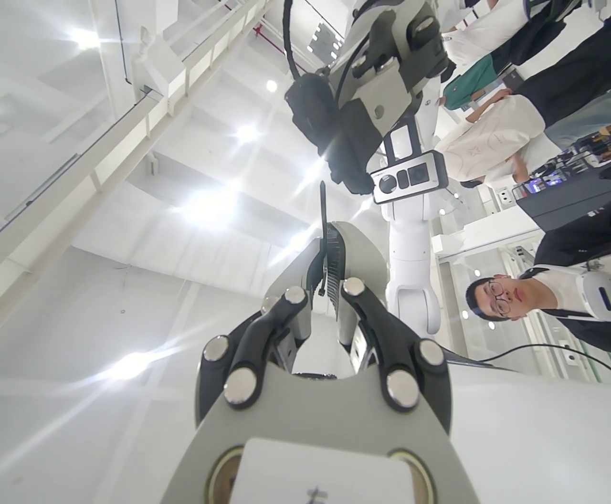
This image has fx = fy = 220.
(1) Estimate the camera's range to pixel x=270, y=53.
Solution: roughly 20.7 feet
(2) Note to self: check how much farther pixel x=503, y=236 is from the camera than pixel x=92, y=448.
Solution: roughly 8.5 feet
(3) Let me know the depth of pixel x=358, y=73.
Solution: roughly 0.4 feet
